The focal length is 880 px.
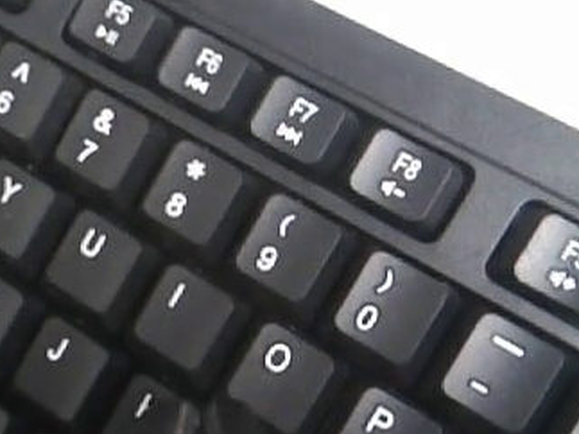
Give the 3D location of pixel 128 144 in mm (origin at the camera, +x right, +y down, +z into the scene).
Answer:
(-28, -13, 154)

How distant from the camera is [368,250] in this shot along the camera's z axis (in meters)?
0.147

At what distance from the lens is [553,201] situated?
14.5cm

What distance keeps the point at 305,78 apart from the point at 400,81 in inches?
0.62

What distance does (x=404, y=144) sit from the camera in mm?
146

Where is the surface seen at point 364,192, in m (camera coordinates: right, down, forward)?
(0.012, -0.004, 0.146)

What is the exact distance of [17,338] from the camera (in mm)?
153

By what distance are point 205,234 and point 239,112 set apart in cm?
2.2

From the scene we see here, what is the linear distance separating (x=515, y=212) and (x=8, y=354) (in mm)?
90

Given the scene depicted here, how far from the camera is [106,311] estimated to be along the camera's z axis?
0.493ft

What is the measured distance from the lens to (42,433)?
0.496ft

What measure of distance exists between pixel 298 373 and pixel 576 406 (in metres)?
0.042

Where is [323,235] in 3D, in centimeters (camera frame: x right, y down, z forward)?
(0.6, 0.3, 14.7)

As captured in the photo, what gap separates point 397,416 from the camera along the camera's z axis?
14.1cm

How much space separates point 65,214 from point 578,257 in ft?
0.279

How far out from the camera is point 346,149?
0.150 meters

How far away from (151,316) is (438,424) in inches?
1.96

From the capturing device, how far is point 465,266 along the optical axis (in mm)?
146
